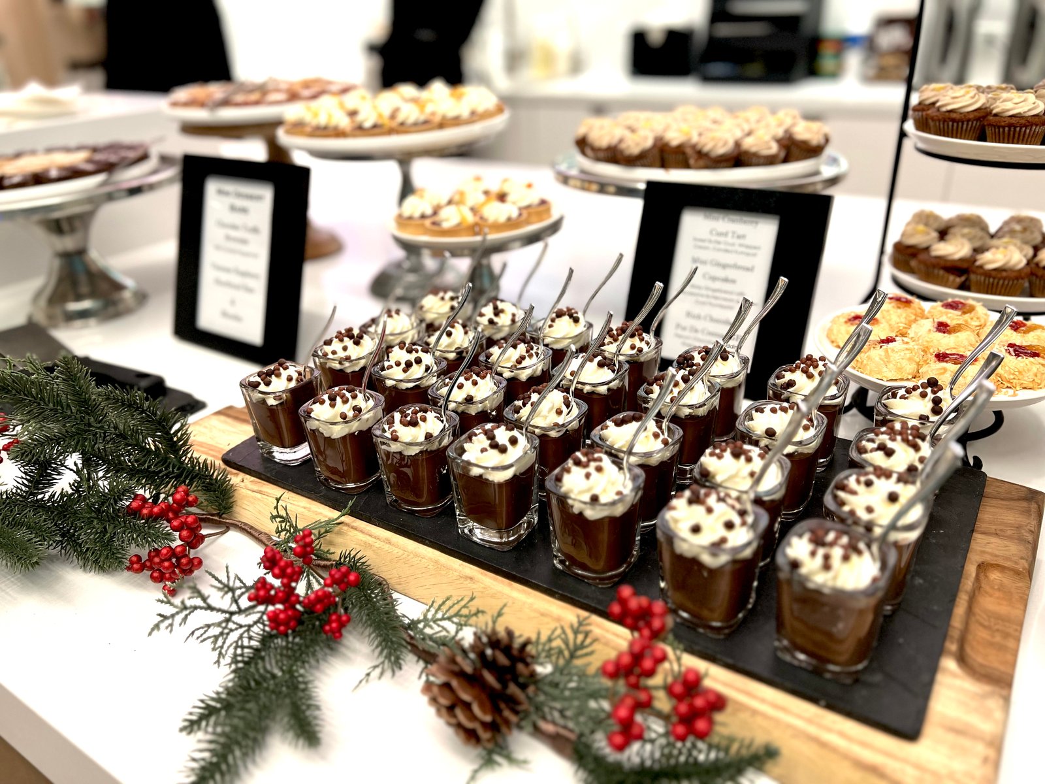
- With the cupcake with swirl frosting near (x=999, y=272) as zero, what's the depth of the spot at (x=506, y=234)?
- 12 cm
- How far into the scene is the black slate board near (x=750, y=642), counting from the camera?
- 56 cm
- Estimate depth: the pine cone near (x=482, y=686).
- 55 cm
